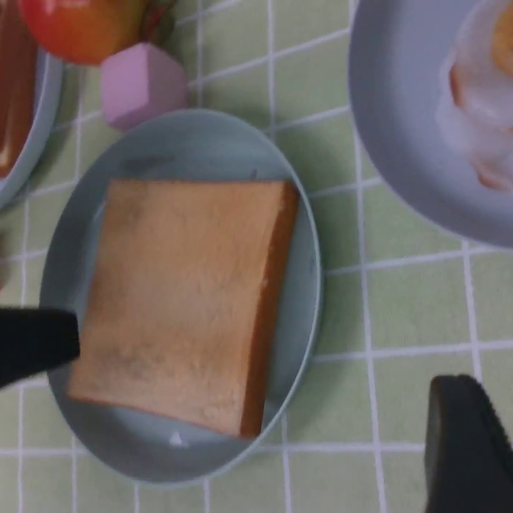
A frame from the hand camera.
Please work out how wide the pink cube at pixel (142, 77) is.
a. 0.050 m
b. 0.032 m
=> a.
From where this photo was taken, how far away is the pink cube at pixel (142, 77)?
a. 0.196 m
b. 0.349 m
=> b.
